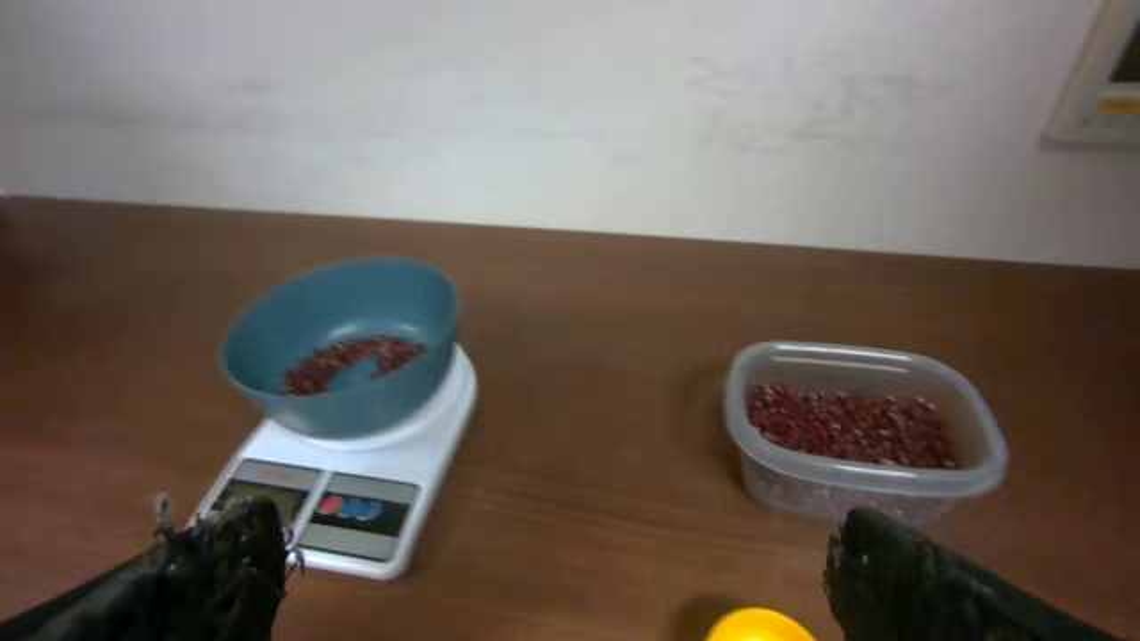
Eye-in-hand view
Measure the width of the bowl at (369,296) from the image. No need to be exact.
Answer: 163 millimeters
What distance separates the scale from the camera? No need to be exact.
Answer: 398 millimeters
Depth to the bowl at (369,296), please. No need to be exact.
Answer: 493 millimeters
